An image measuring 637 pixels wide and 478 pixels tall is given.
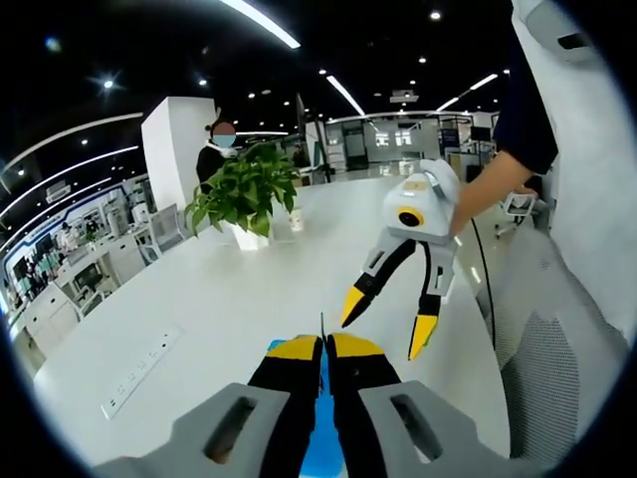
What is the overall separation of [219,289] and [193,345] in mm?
195

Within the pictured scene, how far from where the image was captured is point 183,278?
57.5 centimetres

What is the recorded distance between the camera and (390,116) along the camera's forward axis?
4856 mm

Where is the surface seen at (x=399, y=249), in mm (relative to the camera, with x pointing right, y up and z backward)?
(91, -11, -237)

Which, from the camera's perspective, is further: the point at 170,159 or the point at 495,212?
the point at 495,212

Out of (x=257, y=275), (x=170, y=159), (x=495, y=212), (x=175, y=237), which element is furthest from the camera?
(x=495, y=212)

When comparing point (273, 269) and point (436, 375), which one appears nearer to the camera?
point (436, 375)

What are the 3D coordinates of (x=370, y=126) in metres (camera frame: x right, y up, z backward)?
(1.337, 3.138, -5.135)

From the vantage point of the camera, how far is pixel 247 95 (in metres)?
3.238

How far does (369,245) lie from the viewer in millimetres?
583

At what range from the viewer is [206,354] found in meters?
0.294

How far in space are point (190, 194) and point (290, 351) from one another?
128.67 inches

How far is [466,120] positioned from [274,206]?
6.342m

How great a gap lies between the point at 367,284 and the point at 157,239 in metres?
2.529

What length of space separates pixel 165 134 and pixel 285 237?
3.014 metres

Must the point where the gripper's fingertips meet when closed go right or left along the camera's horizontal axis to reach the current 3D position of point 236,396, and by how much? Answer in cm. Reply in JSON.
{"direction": "left", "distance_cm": 3.0}

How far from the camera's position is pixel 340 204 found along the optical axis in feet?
3.457

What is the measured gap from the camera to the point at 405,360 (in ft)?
0.793

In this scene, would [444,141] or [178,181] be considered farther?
[444,141]

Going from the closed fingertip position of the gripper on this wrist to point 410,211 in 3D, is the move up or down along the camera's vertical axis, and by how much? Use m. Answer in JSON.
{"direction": "up", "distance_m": 0.086}

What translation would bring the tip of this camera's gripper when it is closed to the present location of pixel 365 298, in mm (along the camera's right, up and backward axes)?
(46, -9, -118)

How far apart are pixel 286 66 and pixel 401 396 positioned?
3893 millimetres

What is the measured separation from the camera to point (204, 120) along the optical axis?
2.688 metres

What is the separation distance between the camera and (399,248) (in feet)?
0.776

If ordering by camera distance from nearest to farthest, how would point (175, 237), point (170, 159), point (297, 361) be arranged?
point (297, 361) → point (175, 237) → point (170, 159)

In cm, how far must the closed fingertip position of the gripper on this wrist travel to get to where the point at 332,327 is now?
23.4

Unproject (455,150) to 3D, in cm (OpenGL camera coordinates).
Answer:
(358.5, 240.8, -448.3)
